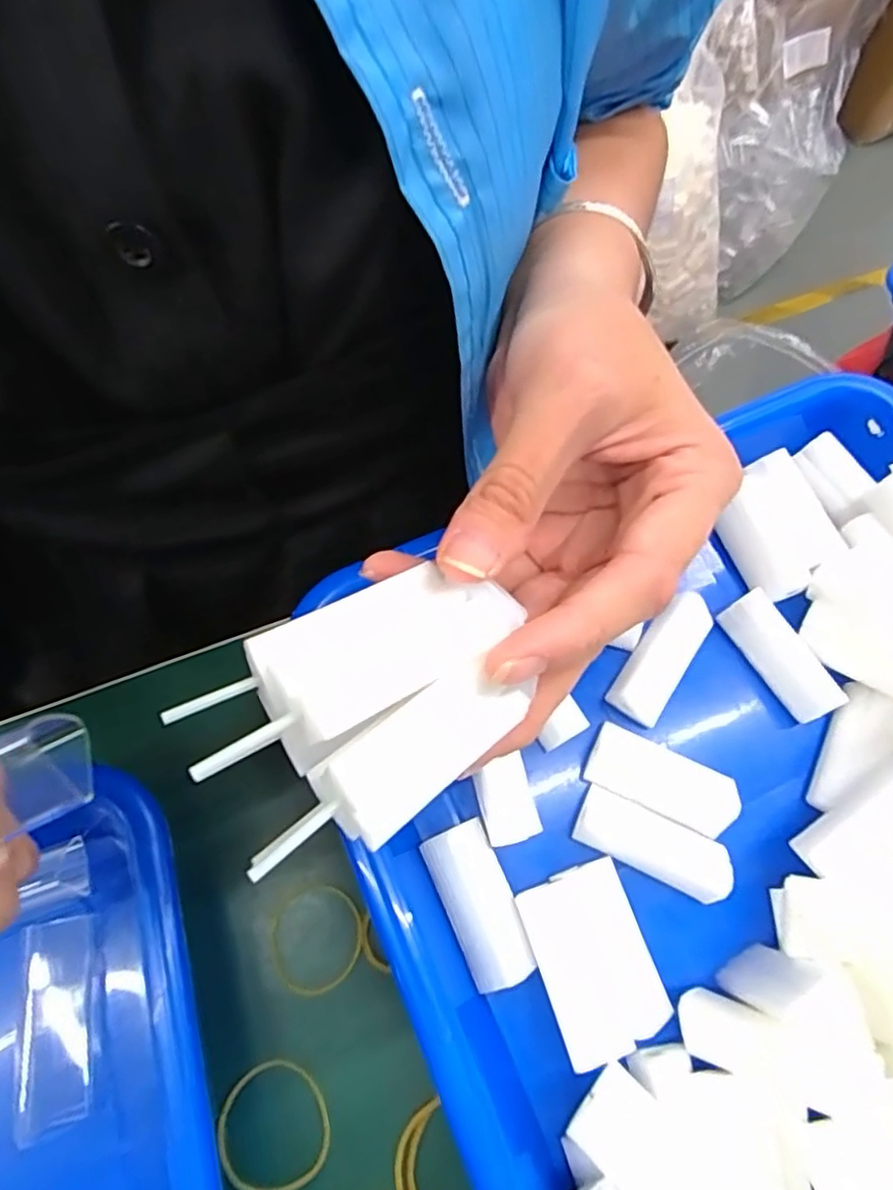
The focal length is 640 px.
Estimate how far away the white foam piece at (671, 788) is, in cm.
20.8
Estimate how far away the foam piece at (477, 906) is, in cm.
19.3
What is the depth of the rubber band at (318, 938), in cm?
20.5
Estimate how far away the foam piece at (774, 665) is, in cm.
21.6
